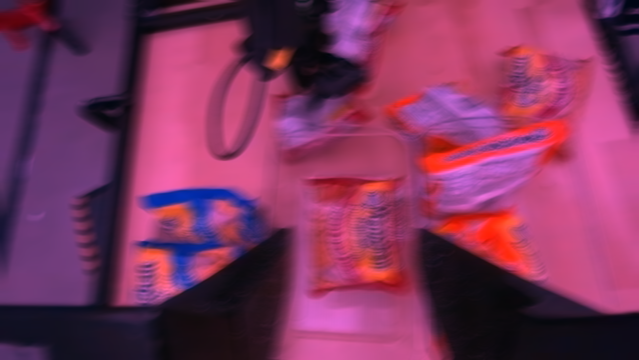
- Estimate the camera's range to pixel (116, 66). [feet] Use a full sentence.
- Pixel (116, 66) is at a depth of 5.5 feet.
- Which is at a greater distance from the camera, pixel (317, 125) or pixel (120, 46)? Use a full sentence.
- Between pixel (317, 125) and pixel (120, 46), the one lying at greater depth is pixel (120, 46).
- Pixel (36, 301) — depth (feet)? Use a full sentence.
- Along the camera's viewing axis, pixel (36, 301) is 4.4 feet out.
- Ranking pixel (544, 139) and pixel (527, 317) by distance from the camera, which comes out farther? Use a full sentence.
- Of the pair pixel (544, 139) and pixel (527, 317), the one farther out is pixel (544, 139).
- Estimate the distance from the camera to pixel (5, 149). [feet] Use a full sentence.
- The picture puts pixel (5, 149) at a depth of 5.3 feet.
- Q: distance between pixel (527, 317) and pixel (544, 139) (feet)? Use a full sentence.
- As the crow flies, pixel (527, 317) to pixel (544, 139) is 1.1 feet.
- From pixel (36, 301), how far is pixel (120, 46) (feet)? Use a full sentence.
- The 3D distance between pixel (36, 301) and pixel (120, 46) comes to 4.2 feet.
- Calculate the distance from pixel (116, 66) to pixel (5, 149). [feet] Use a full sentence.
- Pixel (116, 66) and pixel (5, 149) sit about 2.2 feet from each other.
